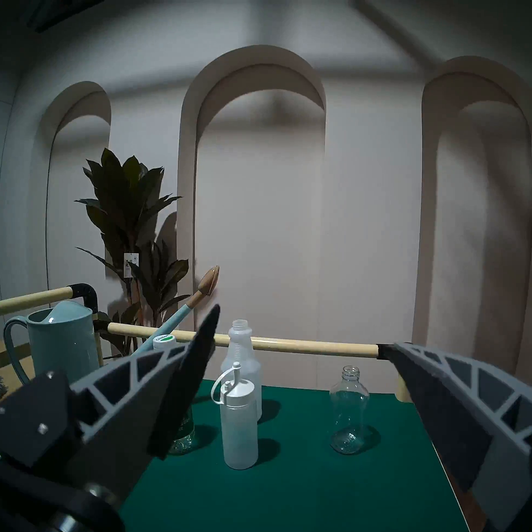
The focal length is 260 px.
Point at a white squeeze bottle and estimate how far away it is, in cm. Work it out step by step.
Position in the image: (238, 394)
Edges: (221, 419), (255, 411)
Size in the image = √((255 − 221)² + (419 − 411)²) = 35 px
True size ≈ 4.9 cm
Distance = focal length × true size / size in the image = 260 × 4.9 / 35 = 36.4 cm
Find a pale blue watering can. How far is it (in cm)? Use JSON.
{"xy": [61, 332], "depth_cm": 34.7}
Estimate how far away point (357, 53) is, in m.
1.267
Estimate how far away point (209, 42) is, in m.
1.310
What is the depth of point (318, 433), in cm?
44.4
